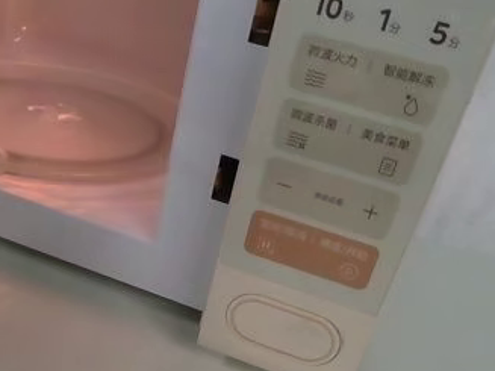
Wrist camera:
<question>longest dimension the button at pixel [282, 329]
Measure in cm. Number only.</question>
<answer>5.8</answer>
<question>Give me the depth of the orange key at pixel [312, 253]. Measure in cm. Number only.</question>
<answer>27.4</answer>
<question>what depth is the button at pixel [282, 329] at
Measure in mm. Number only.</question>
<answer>296</answer>
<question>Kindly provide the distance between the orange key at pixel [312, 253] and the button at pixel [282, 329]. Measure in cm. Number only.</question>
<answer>4.5</answer>
